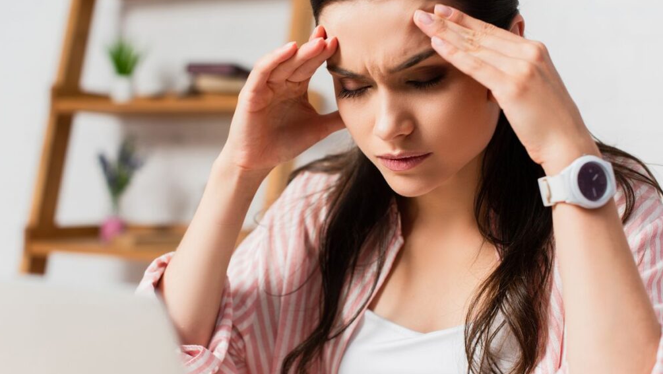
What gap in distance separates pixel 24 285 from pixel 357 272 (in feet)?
2.42

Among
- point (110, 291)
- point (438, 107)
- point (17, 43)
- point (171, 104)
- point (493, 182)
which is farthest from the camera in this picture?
point (17, 43)

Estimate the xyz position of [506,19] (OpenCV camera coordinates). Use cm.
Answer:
(24, -23, 99)

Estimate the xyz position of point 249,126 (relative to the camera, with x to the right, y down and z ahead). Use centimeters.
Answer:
(-13, -10, 112)

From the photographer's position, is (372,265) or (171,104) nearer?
(372,265)

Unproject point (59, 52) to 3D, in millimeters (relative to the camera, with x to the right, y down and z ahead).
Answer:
(-972, -480, 2552)

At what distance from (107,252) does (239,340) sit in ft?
3.90

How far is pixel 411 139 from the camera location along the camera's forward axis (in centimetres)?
95

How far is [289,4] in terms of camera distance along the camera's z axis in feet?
7.69

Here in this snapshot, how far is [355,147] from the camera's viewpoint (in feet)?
4.39

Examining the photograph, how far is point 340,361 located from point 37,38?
2.15 m

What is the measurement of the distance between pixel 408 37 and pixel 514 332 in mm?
440

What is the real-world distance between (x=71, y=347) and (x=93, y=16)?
7.32ft

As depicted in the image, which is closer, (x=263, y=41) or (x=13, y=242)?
(x=263, y=41)

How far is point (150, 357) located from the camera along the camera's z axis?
1.71 feet

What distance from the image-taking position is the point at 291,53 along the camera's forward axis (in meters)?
1.04

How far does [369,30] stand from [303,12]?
1131 millimetres

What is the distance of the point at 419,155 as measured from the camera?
3.17 ft

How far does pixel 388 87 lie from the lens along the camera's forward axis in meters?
0.94

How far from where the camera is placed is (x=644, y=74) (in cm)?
159

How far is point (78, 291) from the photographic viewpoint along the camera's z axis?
0.54 meters

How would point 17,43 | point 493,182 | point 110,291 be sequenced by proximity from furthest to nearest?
1. point 17,43
2. point 493,182
3. point 110,291

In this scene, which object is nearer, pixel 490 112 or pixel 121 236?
pixel 490 112
